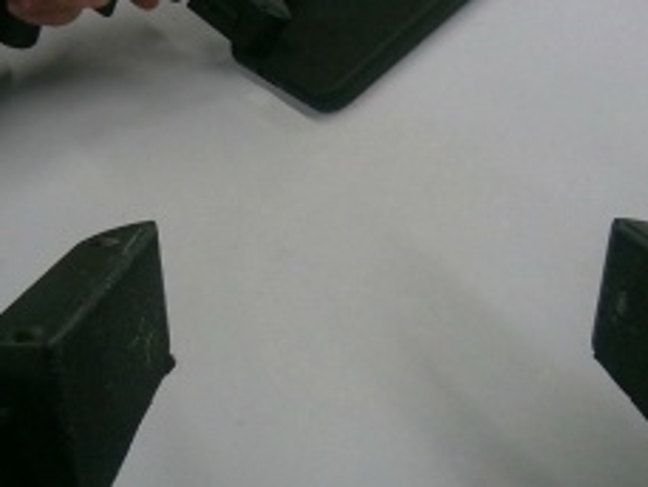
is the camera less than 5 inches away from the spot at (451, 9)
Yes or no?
no
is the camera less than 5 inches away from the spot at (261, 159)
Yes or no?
no
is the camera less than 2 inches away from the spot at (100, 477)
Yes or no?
no
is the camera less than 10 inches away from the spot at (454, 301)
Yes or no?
yes
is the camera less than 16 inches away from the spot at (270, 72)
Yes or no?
yes
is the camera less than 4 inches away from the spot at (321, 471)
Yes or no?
no
